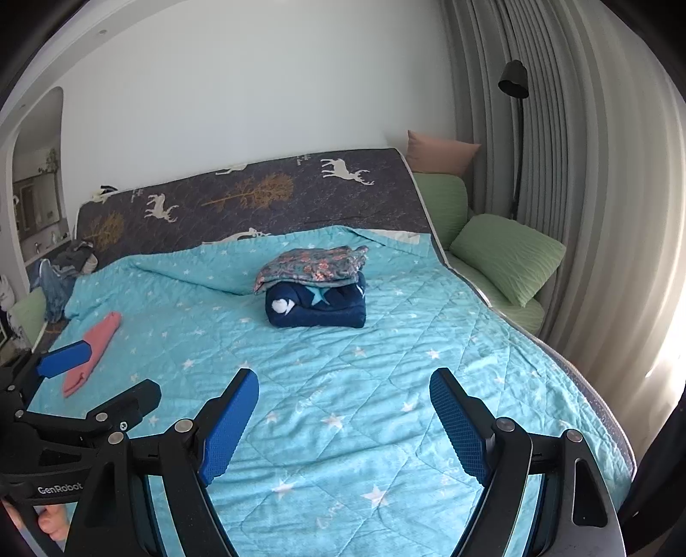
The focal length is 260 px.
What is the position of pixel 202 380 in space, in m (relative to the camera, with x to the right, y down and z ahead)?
(-0.224, 0.126, 0.360)

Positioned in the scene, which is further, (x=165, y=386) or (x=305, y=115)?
(x=305, y=115)

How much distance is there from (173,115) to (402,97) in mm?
1306

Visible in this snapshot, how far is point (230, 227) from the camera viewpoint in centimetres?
102.6

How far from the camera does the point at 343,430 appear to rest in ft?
0.970

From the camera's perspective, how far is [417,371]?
396 millimetres

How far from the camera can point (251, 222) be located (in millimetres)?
1040

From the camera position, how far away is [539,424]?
0.950 feet

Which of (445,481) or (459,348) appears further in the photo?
(459,348)

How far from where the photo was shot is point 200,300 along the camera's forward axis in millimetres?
745

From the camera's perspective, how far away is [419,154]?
3.798ft

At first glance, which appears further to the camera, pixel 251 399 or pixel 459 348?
pixel 459 348

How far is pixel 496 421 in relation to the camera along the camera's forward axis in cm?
7.1

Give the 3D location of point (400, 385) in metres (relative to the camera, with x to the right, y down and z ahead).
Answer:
(0.080, 0.124, 0.364)

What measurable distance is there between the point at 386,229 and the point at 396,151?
1.798ft

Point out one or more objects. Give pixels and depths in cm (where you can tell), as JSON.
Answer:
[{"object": "pink garment", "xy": [104, 337]}, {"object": "floral garment", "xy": [310, 267], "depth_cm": 52.1}]

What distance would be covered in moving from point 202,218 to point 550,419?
1.345m

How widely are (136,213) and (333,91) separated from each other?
122.6cm
